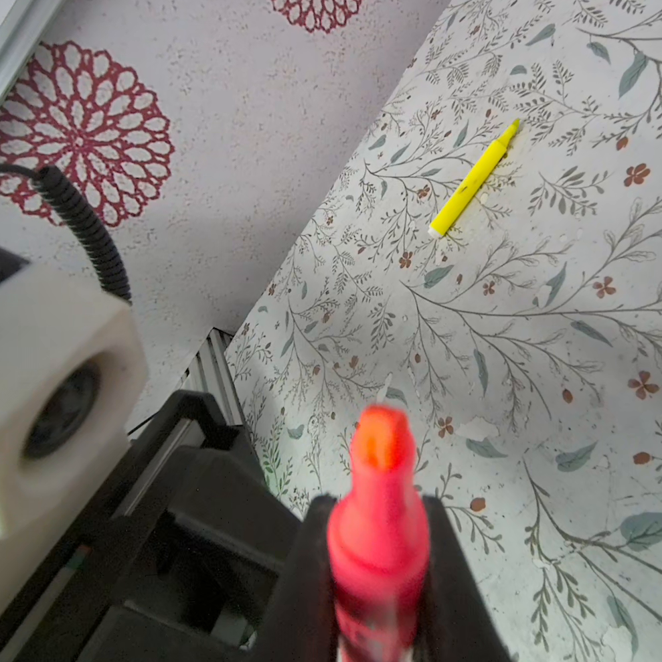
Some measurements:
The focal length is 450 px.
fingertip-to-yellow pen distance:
35.8 centimeters.
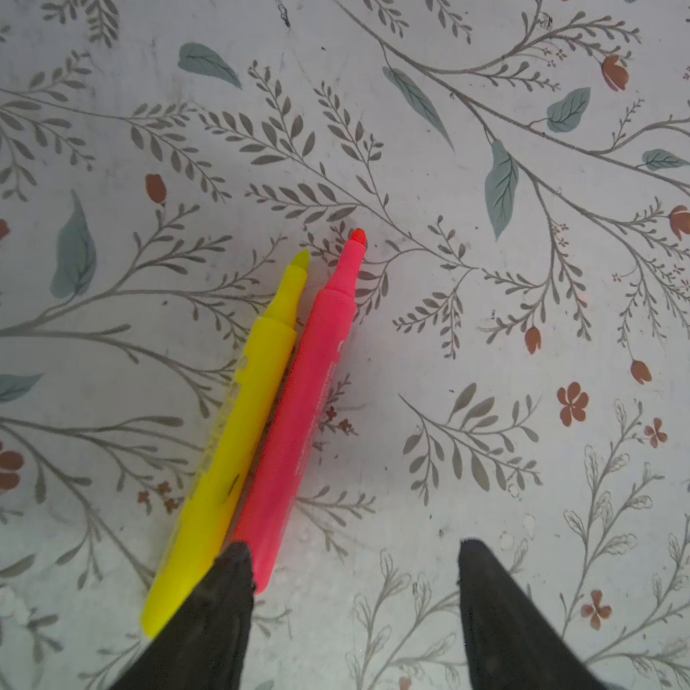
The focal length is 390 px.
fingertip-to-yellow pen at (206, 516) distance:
5.2 centimeters.
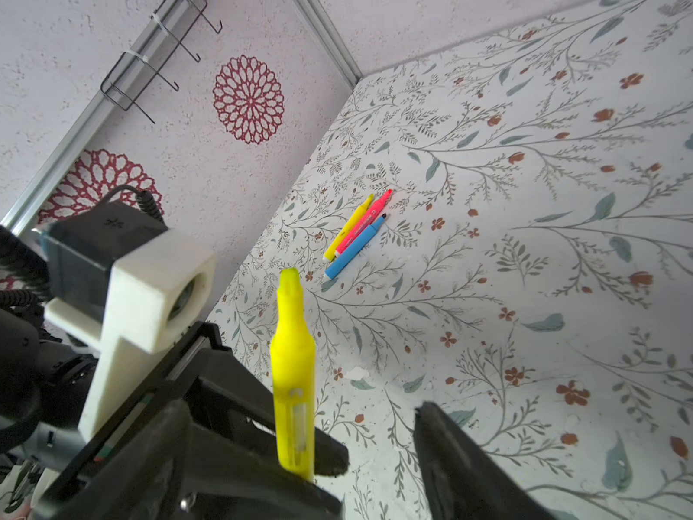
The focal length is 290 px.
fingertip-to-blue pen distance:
34.5 centimeters.
